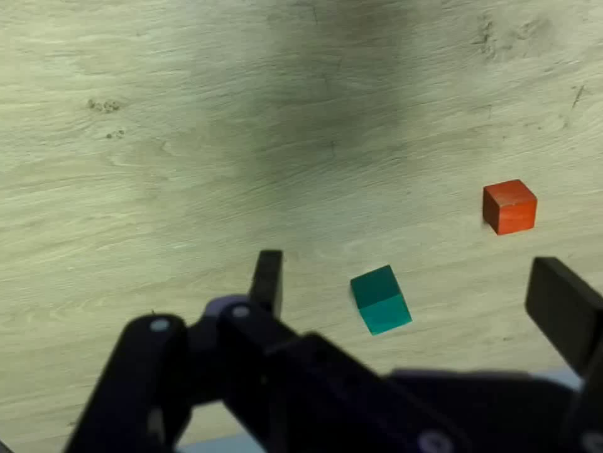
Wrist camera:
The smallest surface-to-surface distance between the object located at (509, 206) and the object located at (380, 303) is 11.5 centimeters.
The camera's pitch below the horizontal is 52°.
